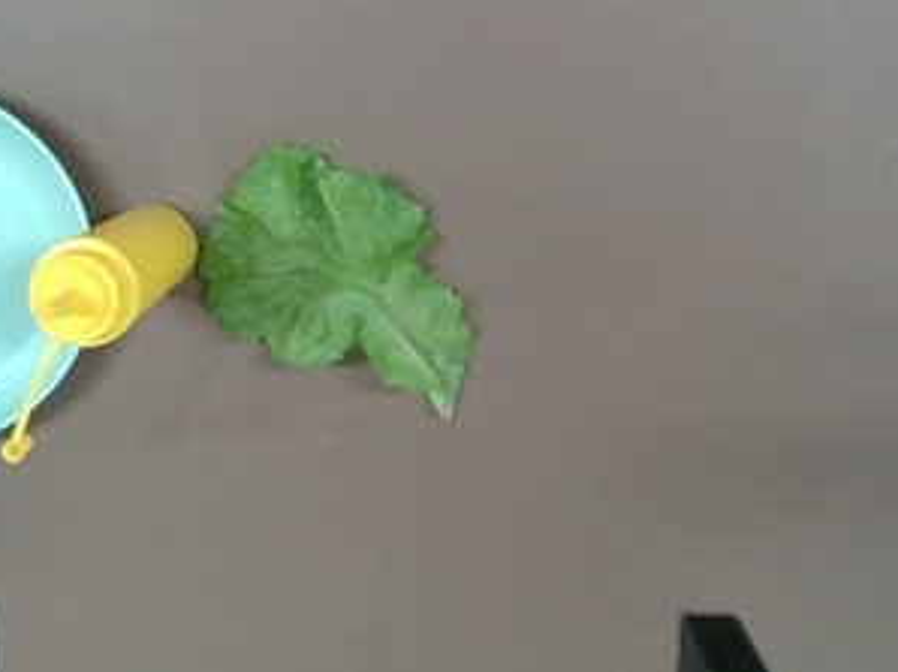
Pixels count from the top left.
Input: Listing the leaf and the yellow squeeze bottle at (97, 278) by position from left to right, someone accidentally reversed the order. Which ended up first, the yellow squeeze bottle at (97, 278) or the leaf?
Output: the leaf
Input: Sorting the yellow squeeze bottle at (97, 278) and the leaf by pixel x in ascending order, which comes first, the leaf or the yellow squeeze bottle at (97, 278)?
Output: the yellow squeeze bottle
